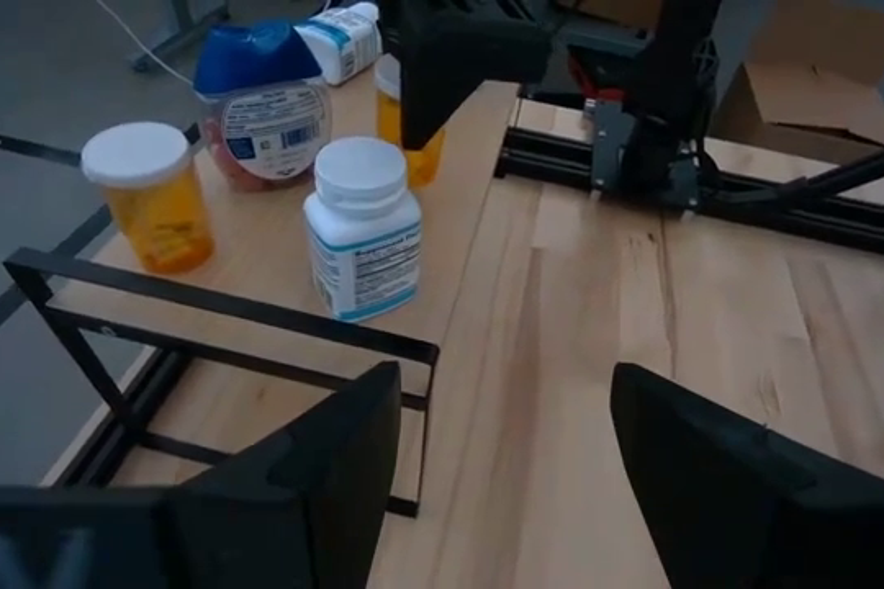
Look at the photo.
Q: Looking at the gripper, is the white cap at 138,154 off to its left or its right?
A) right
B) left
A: B) left
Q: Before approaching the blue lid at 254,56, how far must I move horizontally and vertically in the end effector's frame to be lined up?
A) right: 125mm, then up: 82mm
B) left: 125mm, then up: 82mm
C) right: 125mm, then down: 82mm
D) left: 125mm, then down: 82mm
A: B) left: 125mm, then up: 82mm
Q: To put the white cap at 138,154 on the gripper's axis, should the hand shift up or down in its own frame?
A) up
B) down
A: A) up
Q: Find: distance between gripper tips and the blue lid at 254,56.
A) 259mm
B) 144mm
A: A) 259mm
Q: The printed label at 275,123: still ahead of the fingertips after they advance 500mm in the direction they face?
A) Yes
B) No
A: B) No
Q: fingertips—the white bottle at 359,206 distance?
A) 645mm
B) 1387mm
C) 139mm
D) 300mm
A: C) 139mm
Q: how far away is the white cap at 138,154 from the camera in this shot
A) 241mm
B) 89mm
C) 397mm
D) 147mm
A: A) 241mm
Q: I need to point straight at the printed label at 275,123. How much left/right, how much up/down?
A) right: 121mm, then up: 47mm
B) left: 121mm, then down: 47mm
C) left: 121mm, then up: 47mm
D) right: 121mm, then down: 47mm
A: C) left: 121mm, then up: 47mm
